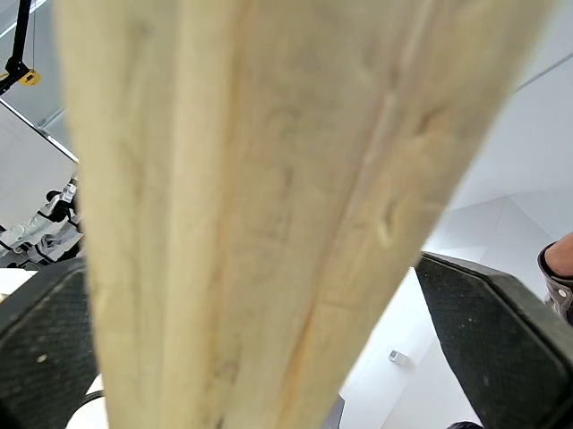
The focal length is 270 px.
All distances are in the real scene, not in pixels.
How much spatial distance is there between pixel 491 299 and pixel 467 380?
0.02 meters

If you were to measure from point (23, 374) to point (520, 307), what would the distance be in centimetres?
10.2

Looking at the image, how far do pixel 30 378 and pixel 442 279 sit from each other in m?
0.10

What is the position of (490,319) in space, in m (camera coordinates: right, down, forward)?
(0.047, 0.020, 0.062)

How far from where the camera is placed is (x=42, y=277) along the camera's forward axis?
66 mm

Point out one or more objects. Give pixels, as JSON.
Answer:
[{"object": "leg", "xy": [269, 214]}]

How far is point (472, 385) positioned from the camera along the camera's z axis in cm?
6.7

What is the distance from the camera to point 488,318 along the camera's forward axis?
63 millimetres

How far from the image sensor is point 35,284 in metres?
0.06

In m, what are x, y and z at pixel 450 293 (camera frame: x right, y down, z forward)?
(0.045, 0.016, 0.074)

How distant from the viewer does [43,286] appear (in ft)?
0.20

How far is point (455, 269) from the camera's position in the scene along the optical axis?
0.07 metres

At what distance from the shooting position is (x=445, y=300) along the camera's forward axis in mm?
76

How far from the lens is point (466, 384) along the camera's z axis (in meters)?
0.07
